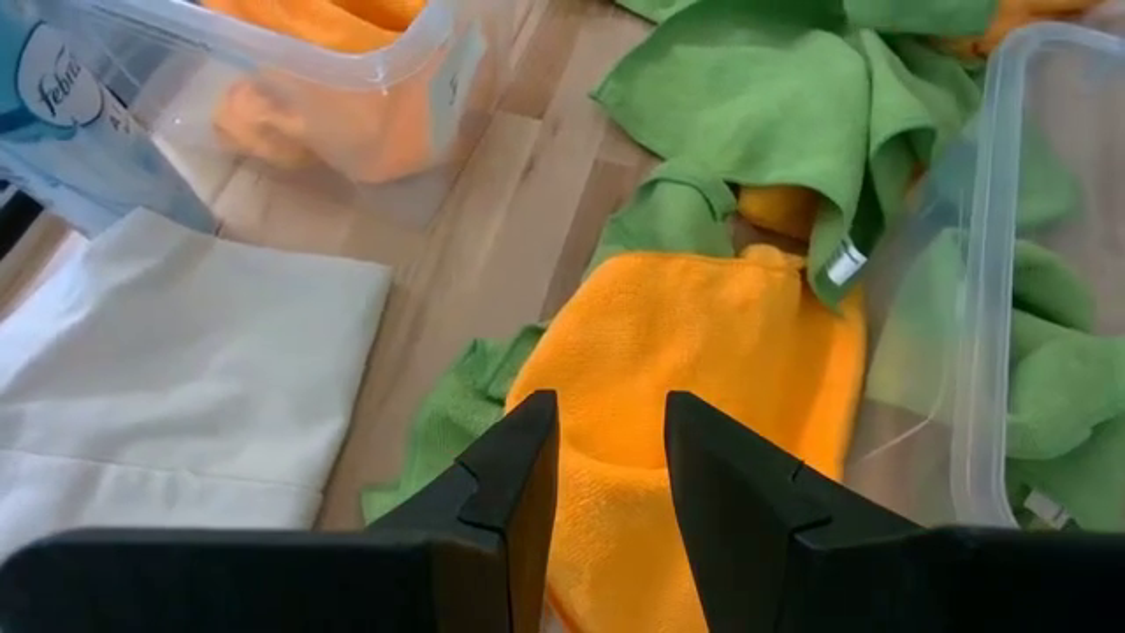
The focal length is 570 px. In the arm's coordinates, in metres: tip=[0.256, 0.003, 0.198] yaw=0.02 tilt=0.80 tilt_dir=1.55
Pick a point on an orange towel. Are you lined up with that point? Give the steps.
Orange towel: at (705, 368)
Spot straight below the gripper: (577, 517)
Offset right in the image ≈ 0.064 m
Offset up in the image ≈ 0.073 m
Image right, in the arm's axes = (cos(yaw), sin(yaw)) = (cos(0.02), sin(0.02)) = (1.000, 0.020)
Image up, in the arm's axes = (-sin(yaw), cos(yaw)) = (-0.020, 1.000)
Move = offset right × image right + offset up × image up = 0.064 × (1.000, 0.020) + 0.073 × (-0.020, 1.000) = (0.063, 0.074) m
Goal = tip + move = (0.256, 0.003) + (0.063, 0.074) = (0.319, 0.077) m
Distance to move = √(0.063² + 0.074²) = 0.097 m
Lined up (within 0.02 m)? 0.097 ≥ 0.02, so no
